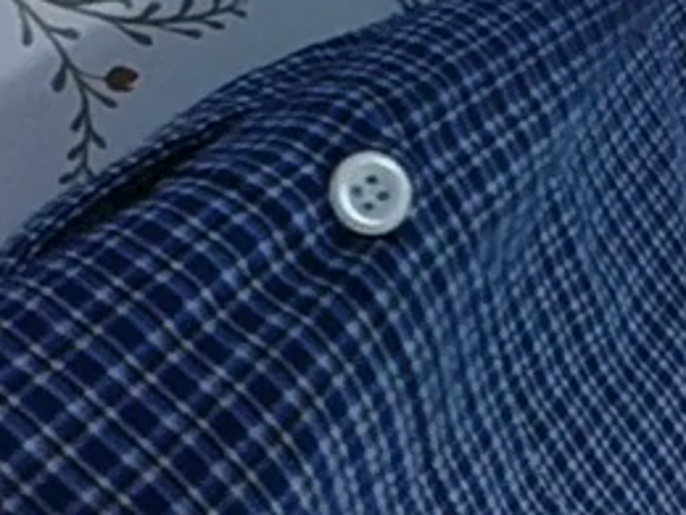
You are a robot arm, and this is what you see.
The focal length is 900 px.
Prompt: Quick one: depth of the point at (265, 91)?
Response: 0.160 metres from the camera.

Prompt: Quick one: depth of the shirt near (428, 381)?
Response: 0.148 metres from the camera.

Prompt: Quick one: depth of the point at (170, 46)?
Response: 0.169 metres from the camera.

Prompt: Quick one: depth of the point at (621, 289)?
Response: 0.199 metres from the camera.

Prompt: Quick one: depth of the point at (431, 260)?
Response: 0.145 metres from the camera.

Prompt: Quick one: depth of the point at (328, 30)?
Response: 0.195 metres from the camera.

